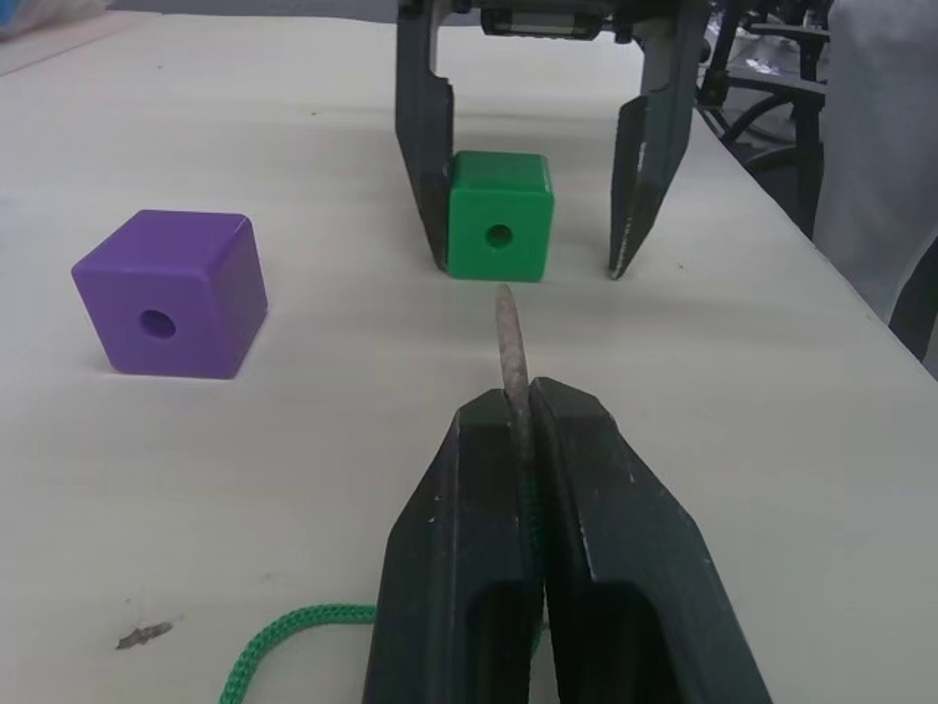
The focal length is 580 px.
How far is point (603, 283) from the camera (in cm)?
17.5
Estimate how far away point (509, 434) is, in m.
0.077
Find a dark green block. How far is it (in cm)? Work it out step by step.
Location: (499, 219)
Edges: (497, 281), (502, 152)
Size in the image = √((502 − 497)² + (281 − 152)²) = 129 px
Actual size ≈ 3.9 cm
Depth = focal length × actual size / size in the image = 580 × 3.9 / 129 = 17.5 cm
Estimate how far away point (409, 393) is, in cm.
13.5
